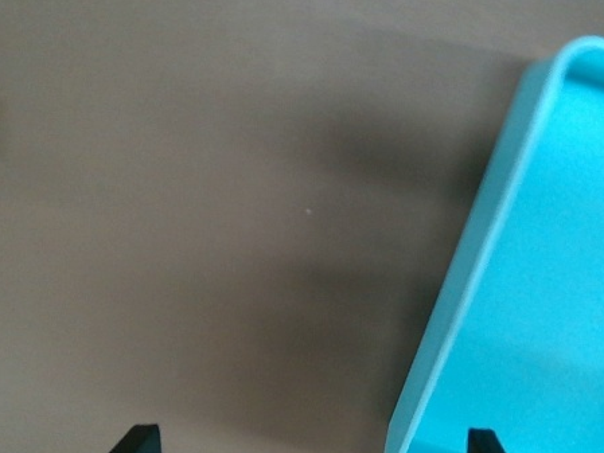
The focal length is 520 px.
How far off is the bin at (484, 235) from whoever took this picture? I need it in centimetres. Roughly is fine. 26 centimetres.
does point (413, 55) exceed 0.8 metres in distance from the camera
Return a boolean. False
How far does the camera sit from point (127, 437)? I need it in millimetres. 141 millimetres.
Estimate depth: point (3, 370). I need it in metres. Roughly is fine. 0.47 metres.
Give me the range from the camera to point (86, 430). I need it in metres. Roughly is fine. 0.47 metres.
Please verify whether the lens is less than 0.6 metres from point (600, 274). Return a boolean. True
